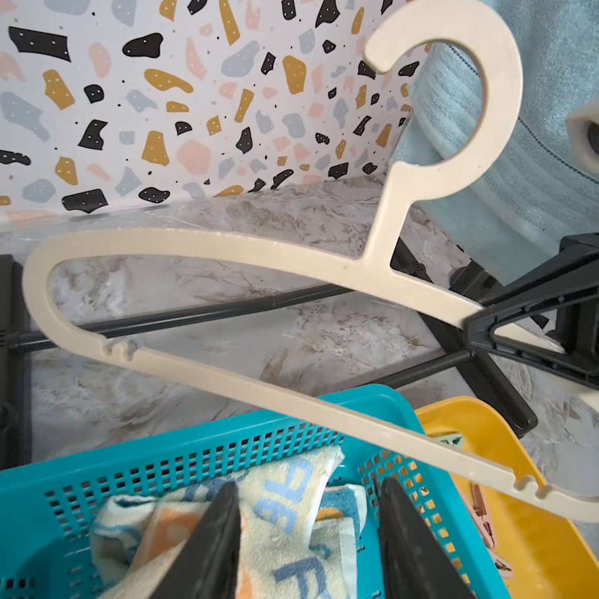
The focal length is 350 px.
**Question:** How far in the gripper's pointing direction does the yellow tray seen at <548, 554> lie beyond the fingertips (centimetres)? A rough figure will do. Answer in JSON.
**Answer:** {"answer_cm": 15}

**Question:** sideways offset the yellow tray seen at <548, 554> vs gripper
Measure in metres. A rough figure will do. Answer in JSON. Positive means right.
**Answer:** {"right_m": 0.25}

